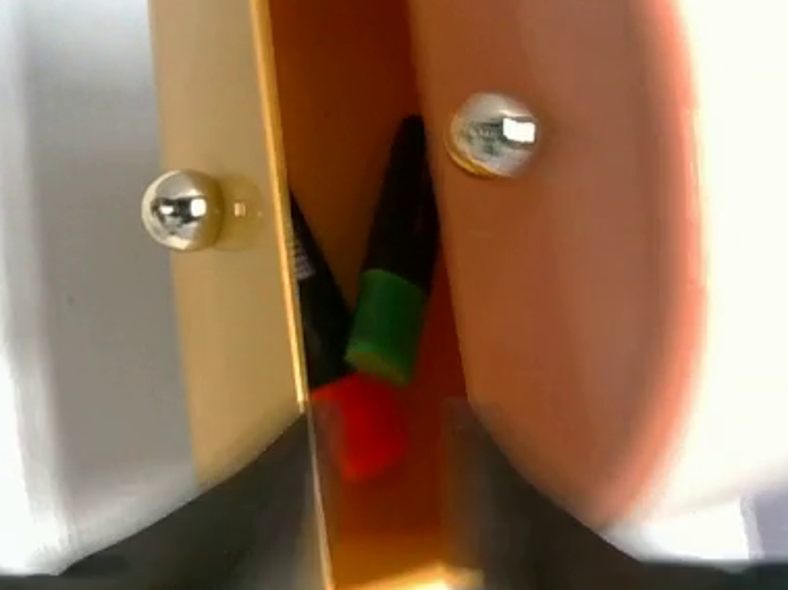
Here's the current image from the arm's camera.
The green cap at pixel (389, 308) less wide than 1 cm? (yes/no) No
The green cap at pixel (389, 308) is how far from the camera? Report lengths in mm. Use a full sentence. The estimated depth of the green cap at pixel (389, 308) from the camera is 277 mm.
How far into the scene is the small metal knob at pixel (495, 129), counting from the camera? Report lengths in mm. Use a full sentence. The z-distance from the camera to the small metal knob at pixel (495, 129) is 188 mm.
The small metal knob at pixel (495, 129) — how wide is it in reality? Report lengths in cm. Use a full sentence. The span of the small metal knob at pixel (495, 129) from edge to edge is 2.1 cm.
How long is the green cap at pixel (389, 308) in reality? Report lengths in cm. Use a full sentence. The length of the green cap at pixel (389, 308) is about 3.5 cm.
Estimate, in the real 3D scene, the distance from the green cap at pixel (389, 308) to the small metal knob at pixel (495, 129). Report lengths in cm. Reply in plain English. Straight-line distance, the green cap at pixel (389, 308) to the small metal knob at pixel (495, 129): 10.1 cm.
